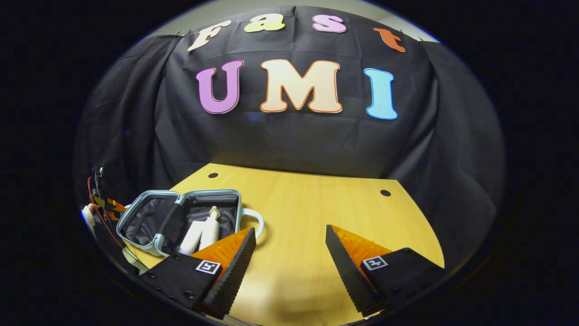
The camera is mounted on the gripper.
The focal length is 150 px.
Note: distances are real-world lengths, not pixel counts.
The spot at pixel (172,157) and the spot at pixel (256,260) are 0.839 metres apart.
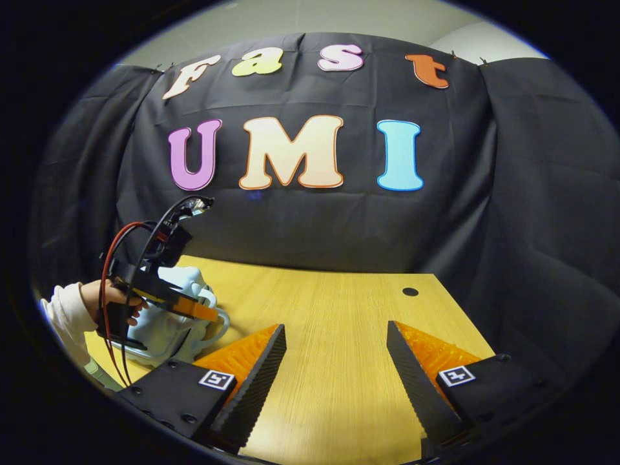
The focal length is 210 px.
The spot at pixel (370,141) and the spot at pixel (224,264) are 0.791 metres apart.
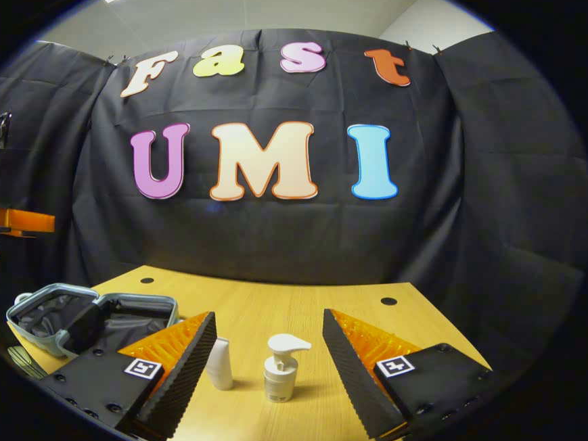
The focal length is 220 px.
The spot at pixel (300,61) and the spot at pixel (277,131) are 0.430 metres apart.
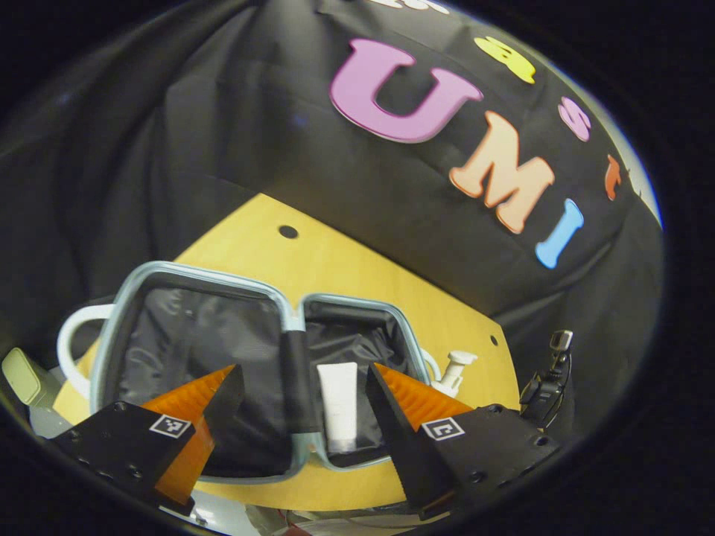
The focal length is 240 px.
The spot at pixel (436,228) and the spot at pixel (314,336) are 0.476 metres apart.
